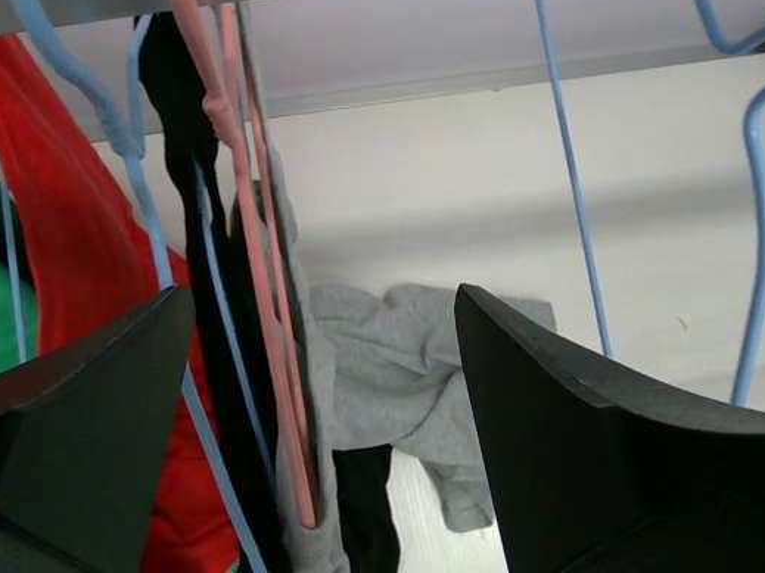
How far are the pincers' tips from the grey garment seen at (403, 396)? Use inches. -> About 13.7 inches
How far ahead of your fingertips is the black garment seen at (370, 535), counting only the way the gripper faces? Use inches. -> About 0.8 inches
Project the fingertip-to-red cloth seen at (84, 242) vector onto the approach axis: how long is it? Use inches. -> About 5.2 inches
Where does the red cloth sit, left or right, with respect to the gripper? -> Left
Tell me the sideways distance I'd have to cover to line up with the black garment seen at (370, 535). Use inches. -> Right 1.4 inches
